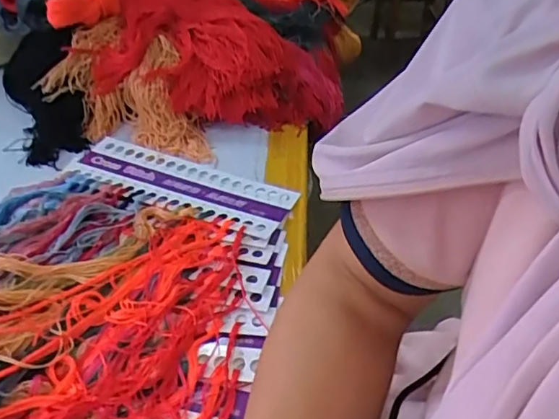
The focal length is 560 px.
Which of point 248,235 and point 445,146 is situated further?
point 248,235

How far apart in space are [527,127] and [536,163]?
12mm

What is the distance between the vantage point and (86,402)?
373 mm

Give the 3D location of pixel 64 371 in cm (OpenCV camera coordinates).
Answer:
(-15.3, 11.5, 39.6)

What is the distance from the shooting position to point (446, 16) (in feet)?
0.891

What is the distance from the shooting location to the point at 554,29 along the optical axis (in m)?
0.190

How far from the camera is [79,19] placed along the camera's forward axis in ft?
2.239

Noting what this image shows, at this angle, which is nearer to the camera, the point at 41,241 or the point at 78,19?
the point at 41,241

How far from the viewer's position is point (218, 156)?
62.0 centimetres

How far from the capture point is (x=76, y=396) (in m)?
0.378

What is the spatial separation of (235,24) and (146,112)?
0.504ft

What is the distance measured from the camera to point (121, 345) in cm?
41.1

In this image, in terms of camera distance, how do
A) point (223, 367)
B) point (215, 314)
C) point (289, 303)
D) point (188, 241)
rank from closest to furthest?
point (289, 303), point (223, 367), point (215, 314), point (188, 241)

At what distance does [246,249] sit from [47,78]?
1.146 feet

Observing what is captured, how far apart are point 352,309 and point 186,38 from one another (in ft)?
1.454

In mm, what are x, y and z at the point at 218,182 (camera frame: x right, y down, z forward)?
(-64, -29, 579)

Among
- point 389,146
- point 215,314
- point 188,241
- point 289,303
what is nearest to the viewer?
point 389,146

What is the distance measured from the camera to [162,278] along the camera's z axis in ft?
1.507

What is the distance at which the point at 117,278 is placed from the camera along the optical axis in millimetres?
457

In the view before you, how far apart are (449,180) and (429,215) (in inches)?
1.29

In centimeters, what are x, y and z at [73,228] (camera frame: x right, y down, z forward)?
(-18.8, 1.8, 50.5)

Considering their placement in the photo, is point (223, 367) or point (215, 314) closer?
point (223, 367)

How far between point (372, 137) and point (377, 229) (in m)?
0.050
